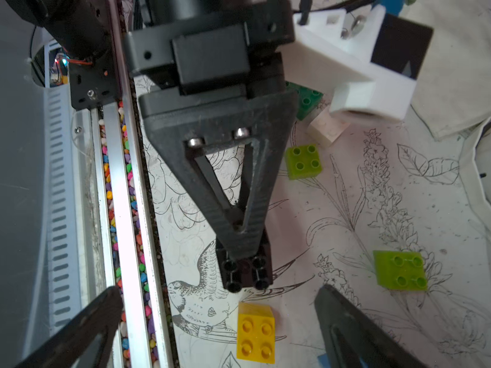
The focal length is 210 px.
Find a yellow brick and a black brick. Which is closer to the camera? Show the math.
Yellow brick: pixel (255, 333), depth: about 17.6 cm
Black brick: pixel (244, 277), depth: about 12.4 cm
Compare the depths: 12.4 < 17.6
Closer: black brick
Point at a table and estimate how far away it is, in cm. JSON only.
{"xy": [406, 197], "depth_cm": 22.5}
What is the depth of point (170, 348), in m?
0.215
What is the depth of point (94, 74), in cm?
30.1
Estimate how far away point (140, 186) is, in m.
0.262
